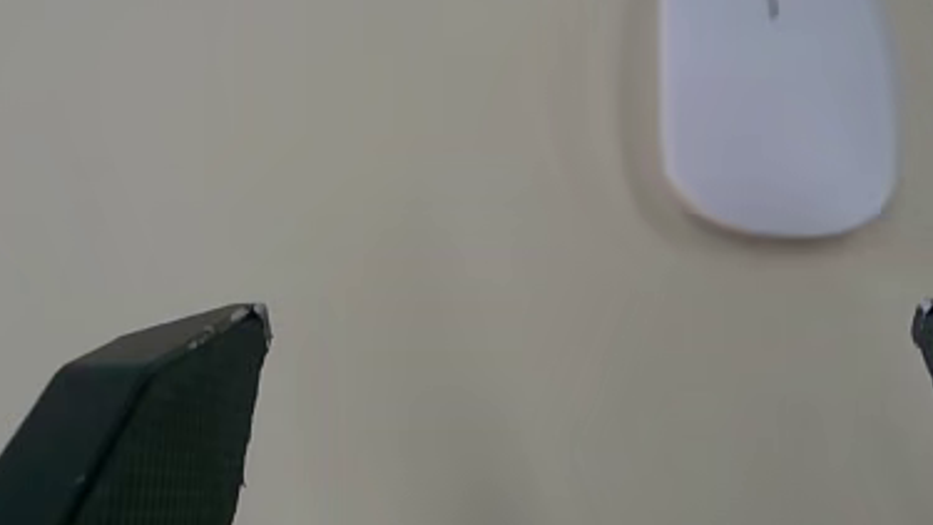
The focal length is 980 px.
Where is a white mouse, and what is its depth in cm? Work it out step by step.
Position in the image: (777, 75)
Opposite edges: (660, 83), (896, 83)
Apparent span = 896 − 660 = 236 px
Actual span ≈ 5.9 cm
Distance from the camera = focal length × actual span / apparent span = 980 × 5.9 / 236 = 24.5 cm
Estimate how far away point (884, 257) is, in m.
0.218
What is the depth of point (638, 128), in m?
0.252
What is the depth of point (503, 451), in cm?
19.2
